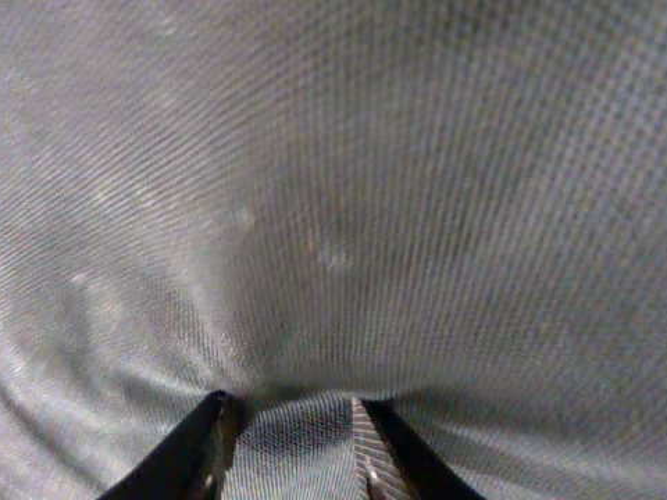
TCP correction for the dark fabric at <334, 202>: Right: 7 mm, then up: 46 mm.
viewer distance to the dark fabric at <334, 202>: 77 mm.
